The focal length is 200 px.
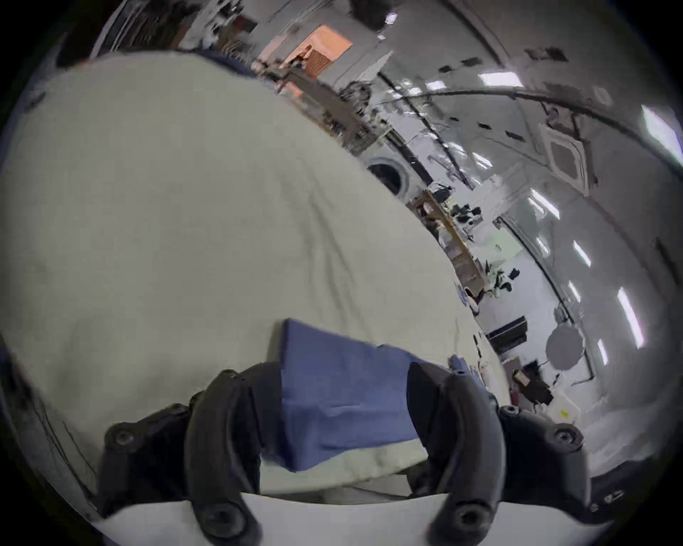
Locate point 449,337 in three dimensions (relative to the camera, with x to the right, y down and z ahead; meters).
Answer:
(0.329, 0.195, 0.547)

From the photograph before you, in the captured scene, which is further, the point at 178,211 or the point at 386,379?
the point at 386,379

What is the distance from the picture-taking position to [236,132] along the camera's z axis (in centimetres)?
28.0

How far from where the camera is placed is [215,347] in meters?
0.130

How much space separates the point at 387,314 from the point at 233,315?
0.850ft

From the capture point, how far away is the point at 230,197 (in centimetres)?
21.1

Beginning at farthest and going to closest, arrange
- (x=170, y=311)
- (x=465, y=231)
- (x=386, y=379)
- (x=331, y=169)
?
(x=465, y=231) → (x=331, y=169) → (x=386, y=379) → (x=170, y=311)

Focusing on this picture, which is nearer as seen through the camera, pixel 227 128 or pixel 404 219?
pixel 227 128

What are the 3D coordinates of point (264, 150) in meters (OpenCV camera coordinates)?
(-0.145, -0.231, 0.319)

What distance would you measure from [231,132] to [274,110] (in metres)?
0.360

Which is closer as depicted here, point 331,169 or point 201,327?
point 201,327

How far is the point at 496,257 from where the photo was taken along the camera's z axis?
14.224 feet

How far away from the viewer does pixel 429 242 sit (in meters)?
1.084

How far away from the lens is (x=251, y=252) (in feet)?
0.654

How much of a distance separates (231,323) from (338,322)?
0.132 meters

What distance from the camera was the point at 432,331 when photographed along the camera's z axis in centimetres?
46.3

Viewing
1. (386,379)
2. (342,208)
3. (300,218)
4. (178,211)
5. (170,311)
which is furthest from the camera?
(342,208)

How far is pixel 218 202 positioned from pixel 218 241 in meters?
0.056

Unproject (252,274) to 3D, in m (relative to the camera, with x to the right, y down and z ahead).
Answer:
(-0.089, 0.001, 0.189)

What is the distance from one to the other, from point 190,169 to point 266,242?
0.456ft

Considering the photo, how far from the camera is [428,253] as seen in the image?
2.947ft

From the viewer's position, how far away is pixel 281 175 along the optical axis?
0.317m

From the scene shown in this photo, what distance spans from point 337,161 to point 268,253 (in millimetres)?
565
